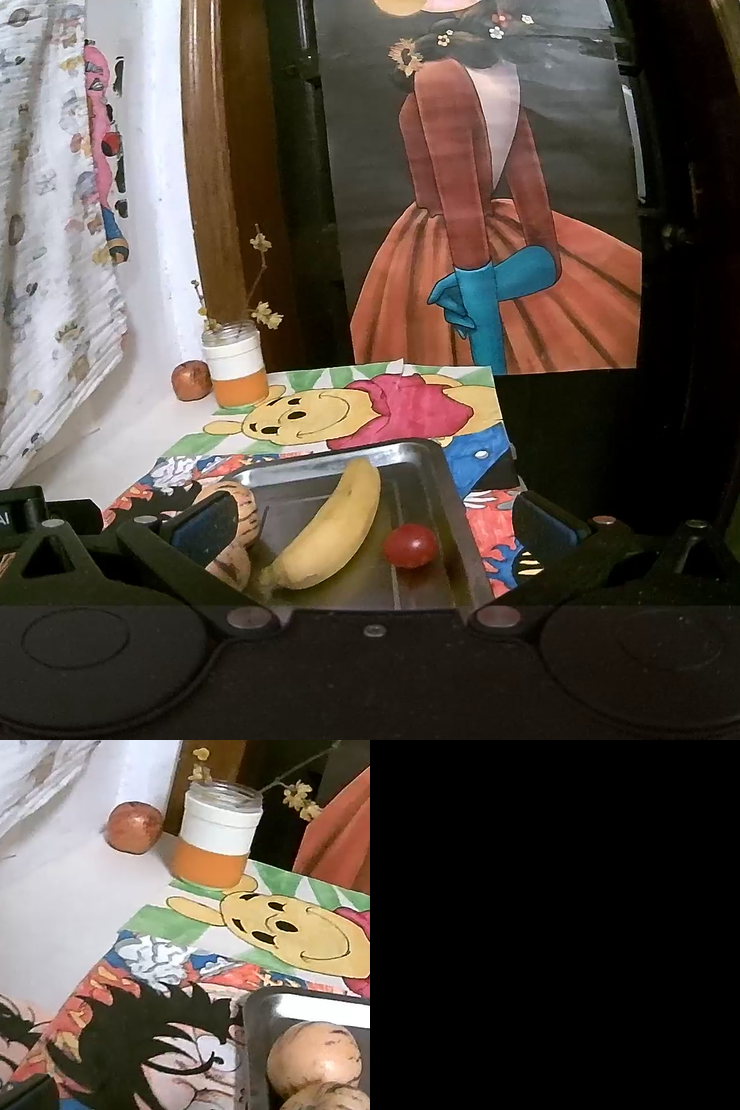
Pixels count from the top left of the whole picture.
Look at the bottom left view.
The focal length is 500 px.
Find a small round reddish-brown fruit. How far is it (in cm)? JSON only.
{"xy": [134, 827], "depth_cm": 54.2}
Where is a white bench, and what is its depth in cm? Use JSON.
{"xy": [25, 923], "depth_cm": 37.5}
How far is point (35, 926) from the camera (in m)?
0.378
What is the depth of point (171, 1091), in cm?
26.7
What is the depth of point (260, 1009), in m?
0.348
